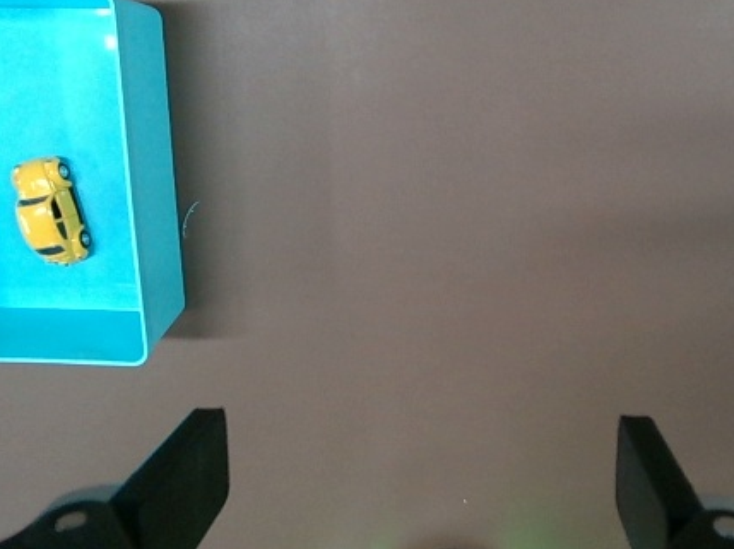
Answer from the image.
depth from camera for the teal bin at (24, 70)
[cm] Roughly is fine.

Depth: 63 centimeters.

Give the depth of the yellow beetle car at (47, 211) relative to the camera. [cm] Roughly is fine.

The camera is 63 centimeters from the yellow beetle car at (47, 211).

How long is the yellow beetle car at (47, 211) please (cm)? Roughly is fine.

My estimate is 11 centimeters.

